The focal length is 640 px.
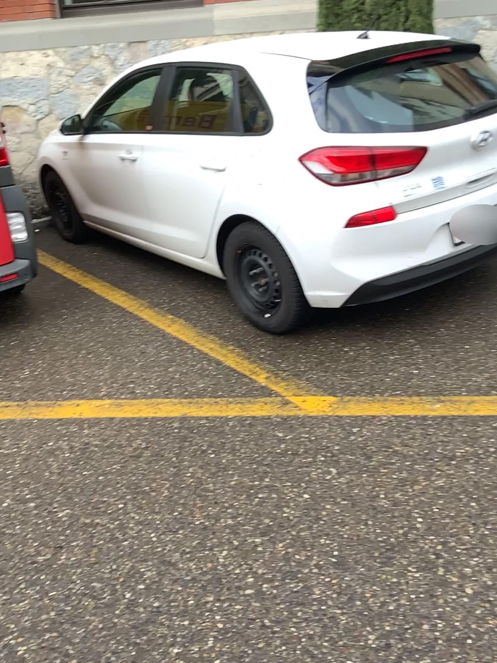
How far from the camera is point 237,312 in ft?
12.2

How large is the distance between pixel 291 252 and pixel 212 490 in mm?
1261

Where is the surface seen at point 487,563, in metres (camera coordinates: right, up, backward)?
(0.72, -0.69, -1.95)

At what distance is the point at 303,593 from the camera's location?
191 cm

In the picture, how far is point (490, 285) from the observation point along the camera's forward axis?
12.4 feet

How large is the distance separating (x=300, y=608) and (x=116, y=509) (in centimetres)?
79

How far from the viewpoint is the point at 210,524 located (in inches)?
87.0

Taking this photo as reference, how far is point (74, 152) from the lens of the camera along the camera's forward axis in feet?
15.4

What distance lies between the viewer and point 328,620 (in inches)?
71.5

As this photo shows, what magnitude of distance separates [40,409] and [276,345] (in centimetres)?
121

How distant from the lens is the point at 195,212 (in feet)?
12.0

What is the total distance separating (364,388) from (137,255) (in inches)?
99.7

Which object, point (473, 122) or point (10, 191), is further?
point (10, 191)

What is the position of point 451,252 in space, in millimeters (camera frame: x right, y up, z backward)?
(989, 387, -3130)

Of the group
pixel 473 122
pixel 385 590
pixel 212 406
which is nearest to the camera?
pixel 385 590

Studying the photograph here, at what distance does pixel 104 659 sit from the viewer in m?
1.77

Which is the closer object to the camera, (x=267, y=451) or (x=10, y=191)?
(x=267, y=451)

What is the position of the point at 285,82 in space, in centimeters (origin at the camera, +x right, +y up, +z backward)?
(18, 121, -310)

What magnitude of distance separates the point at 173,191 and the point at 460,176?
161 cm

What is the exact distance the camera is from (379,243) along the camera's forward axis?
9.76 feet

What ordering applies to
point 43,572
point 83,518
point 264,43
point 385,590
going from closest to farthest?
point 385,590 → point 43,572 → point 83,518 → point 264,43

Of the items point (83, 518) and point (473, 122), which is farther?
point (473, 122)

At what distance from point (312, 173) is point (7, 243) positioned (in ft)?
6.02
